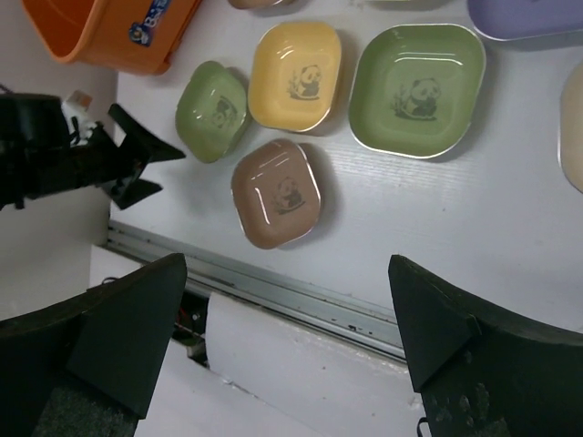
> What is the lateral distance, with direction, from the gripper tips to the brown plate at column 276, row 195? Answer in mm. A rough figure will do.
31 mm to the left.
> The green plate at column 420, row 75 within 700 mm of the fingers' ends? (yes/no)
Yes.
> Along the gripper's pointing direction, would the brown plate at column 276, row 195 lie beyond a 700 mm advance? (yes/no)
No.
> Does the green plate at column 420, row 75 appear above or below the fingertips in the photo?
Above.
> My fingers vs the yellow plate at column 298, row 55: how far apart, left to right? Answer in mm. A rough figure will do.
1 mm to the right.
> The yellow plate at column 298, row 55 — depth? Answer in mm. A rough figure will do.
509 mm.
